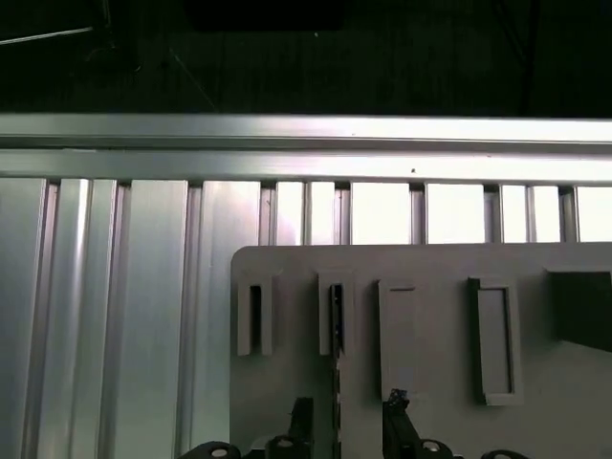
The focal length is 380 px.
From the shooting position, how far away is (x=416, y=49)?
99.1 centimetres

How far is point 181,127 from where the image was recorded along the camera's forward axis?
0.201m

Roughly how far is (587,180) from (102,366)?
10.76 inches

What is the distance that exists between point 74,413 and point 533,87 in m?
1.165

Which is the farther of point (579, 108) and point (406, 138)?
point (579, 108)

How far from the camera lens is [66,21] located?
1006mm

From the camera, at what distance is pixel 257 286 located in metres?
0.173

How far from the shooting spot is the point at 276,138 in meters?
0.200

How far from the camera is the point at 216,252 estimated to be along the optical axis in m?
0.197

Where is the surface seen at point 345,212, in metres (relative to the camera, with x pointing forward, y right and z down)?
(0.202, 0.021, -0.011)

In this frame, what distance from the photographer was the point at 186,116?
20.2cm

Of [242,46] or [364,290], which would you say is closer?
[364,290]

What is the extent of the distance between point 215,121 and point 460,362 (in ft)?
0.580

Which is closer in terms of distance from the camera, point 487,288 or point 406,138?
point 487,288

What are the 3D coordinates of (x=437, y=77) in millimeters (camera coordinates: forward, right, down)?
(982, 343, -407)

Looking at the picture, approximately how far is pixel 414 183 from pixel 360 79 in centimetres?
86.9

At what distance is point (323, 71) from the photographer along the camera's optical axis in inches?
38.77
